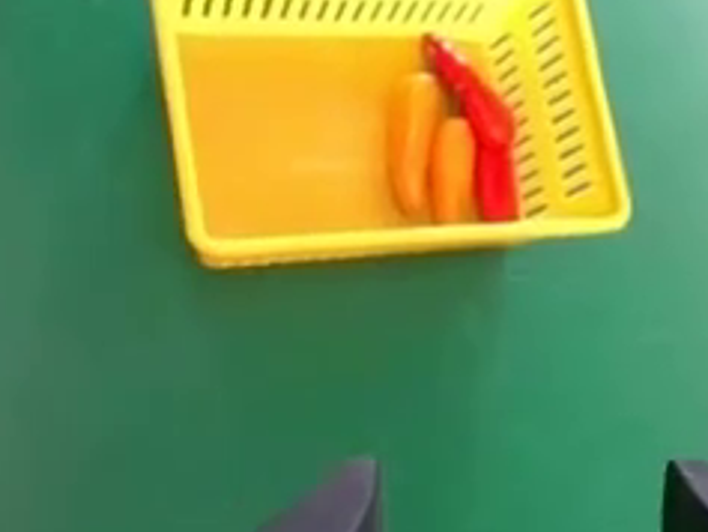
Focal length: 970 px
* **the spot at (575,294) → the spot at (333,204) length (centimetres):** 10.7
* **depth of the spot at (575,294) (centimetres):** 39.0
* **the spot at (285,303) distance from viewpoint (centimetres):** 35.1
* **range to the spot at (345,76) (centimetres):** 37.8
* **the spot at (333,204) depth value (centimetres):** 36.1
